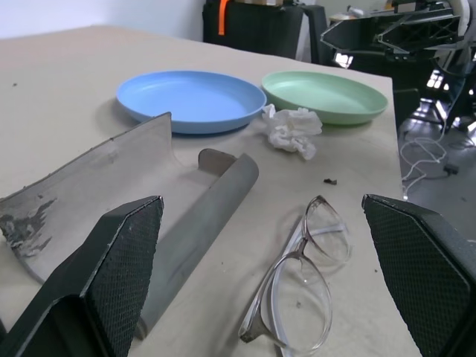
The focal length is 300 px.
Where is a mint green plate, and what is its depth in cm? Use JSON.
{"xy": [325, 94], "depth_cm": 49.8}
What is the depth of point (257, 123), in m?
0.38
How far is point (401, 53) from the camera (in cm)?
25.7
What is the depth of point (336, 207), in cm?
25.4
